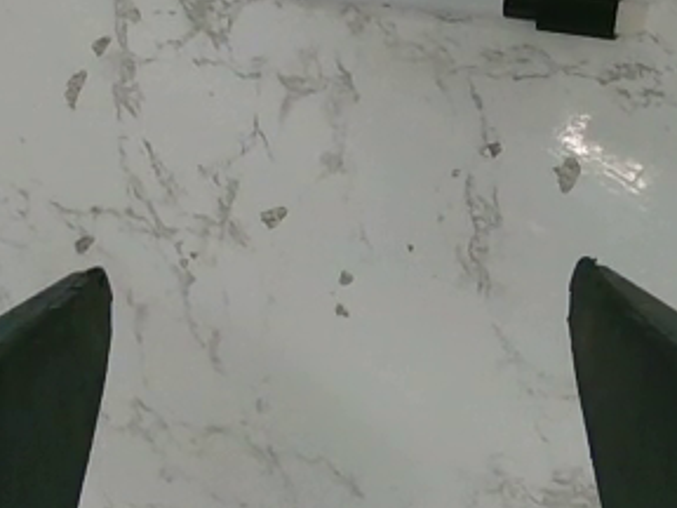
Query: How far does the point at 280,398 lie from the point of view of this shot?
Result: 35.2 centimetres
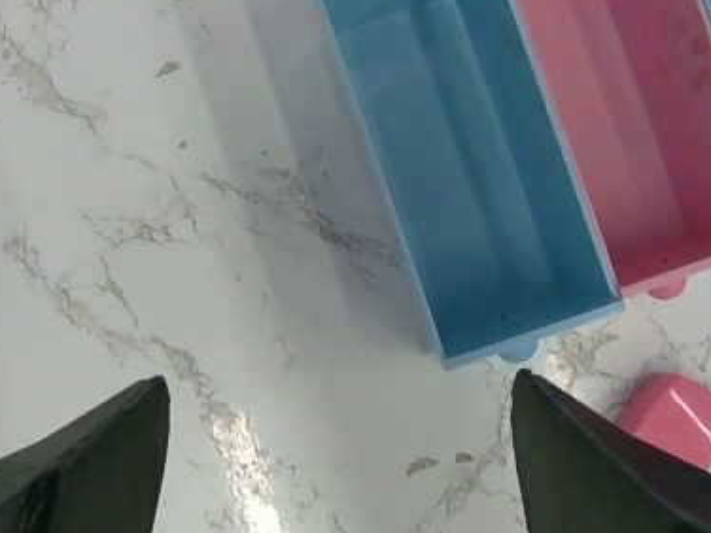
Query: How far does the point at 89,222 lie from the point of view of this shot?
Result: 35.6 centimetres
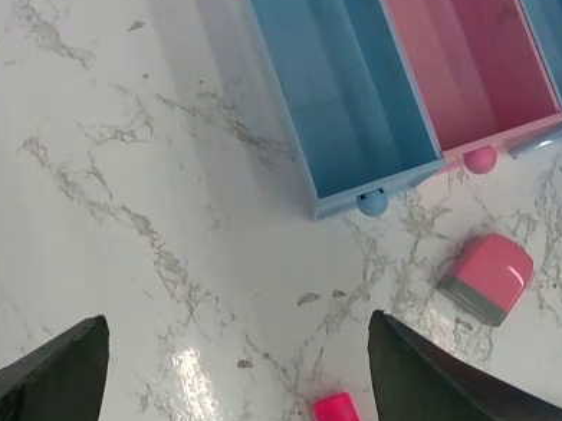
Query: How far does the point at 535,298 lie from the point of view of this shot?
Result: 39.2 centimetres
